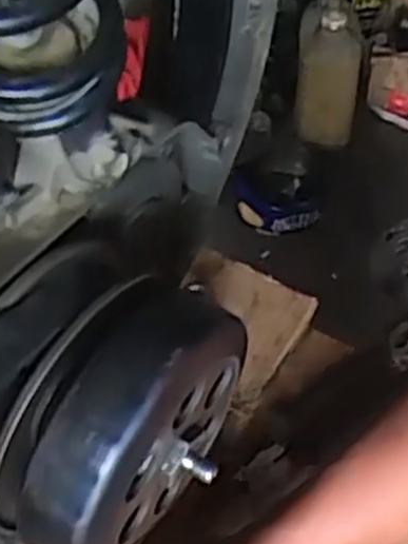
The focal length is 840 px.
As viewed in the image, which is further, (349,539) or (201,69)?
(201,69)

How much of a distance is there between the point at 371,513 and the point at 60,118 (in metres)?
0.278

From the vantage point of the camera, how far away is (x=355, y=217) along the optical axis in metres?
1.715

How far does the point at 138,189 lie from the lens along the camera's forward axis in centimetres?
38.5

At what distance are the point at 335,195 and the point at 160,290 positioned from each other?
148.3 centimetres

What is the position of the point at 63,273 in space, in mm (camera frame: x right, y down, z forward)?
(-52, 1, 322)

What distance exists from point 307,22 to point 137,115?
1.421 metres

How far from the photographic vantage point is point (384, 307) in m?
1.383

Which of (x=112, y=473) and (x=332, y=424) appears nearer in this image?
(x=112, y=473)

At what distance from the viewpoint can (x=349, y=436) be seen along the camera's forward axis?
589mm

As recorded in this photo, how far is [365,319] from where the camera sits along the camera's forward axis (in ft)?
4.574

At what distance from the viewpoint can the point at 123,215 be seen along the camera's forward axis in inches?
15.13

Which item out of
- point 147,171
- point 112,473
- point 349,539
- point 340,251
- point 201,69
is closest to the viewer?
point 112,473

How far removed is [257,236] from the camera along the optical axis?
5.517 feet

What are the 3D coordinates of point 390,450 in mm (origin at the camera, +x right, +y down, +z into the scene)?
(99, 95, 434)

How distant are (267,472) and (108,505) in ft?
0.988

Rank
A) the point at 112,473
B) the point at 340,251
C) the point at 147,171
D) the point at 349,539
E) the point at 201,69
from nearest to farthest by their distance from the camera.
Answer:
the point at 112,473 → the point at 147,171 → the point at 349,539 → the point at 201,69 → the point at 340,251

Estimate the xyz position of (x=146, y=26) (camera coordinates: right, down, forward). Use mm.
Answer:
(-34, -148, 519)

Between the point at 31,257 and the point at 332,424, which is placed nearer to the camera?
the point at 31,257

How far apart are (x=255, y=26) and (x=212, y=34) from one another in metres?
0.031

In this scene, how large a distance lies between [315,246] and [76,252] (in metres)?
1.373

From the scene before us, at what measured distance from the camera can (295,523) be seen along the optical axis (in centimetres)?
45.0

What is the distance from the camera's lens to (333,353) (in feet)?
2.173
